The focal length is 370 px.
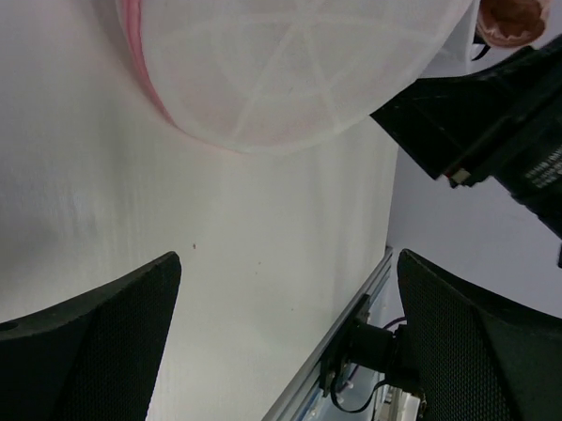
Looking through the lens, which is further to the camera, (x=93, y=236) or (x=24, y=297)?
(x=93, y=236)

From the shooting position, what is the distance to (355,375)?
0.660m

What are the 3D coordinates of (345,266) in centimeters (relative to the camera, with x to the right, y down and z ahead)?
(8.9, 7.7, 50.6)

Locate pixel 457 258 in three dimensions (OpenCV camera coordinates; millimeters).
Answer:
(370, 102, 761)

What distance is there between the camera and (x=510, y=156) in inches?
8.55

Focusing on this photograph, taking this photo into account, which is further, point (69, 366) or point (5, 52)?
point (5, 52)

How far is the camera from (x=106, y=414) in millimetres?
91

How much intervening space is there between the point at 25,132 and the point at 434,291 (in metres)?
0.144

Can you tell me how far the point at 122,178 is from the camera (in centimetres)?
16.4

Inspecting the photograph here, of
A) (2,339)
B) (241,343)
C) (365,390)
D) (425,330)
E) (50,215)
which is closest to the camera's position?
(2,339)

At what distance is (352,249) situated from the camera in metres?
0.527

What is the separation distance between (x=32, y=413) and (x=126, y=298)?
3.7cm

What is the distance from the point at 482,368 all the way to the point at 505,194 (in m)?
0.716

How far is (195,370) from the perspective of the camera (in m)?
0.238

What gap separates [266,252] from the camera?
11.65 inches

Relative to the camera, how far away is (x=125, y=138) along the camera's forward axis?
162 millimetres

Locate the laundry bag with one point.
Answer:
[293,70]
